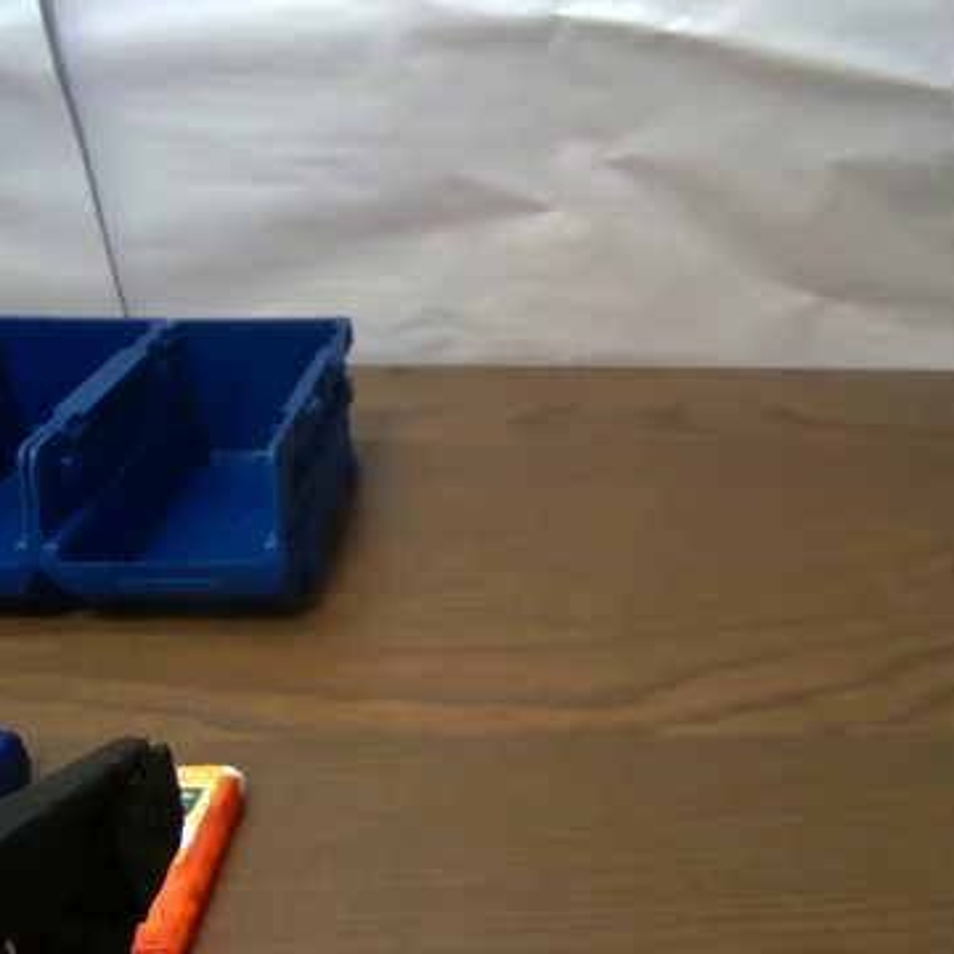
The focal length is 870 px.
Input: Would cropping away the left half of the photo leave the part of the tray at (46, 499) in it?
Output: no
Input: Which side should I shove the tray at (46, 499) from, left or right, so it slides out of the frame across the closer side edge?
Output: right
